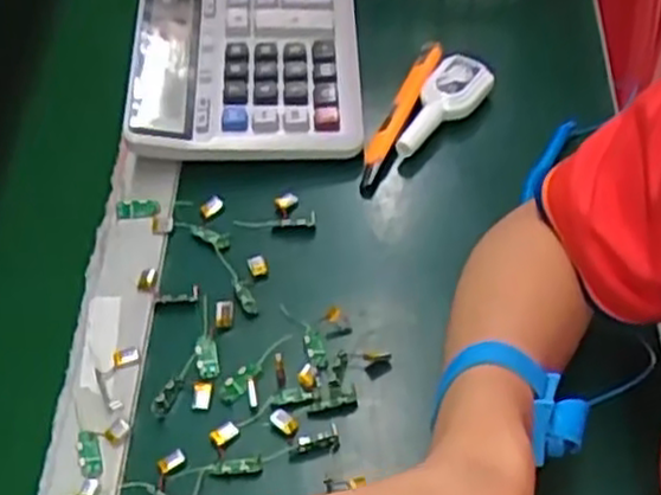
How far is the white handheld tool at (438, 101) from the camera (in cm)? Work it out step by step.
Opposite edges: (479, 60), (400, 160)
Real size across the line of sight ≈ 8.8 cm
Size in the image = √((479 - 400)² + (160 - 60)²) = 127 px
Focal length ≈ 850 px
Distance from the camera = focal length · real size / size in the image = 850 · 8.8 / 127 = 58.9 cm
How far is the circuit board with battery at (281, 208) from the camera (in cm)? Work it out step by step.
Opposite edges: (233, 220), (316, 221)
Real size across the line of sight ≈ 5.4 cm
Size in the image = √((316 - 233)² + (221 - 220)²) = 83 px
Distance from the camera = focal length · real size / size in the image = 850 · 5.4 / 83 = 55.3 cm
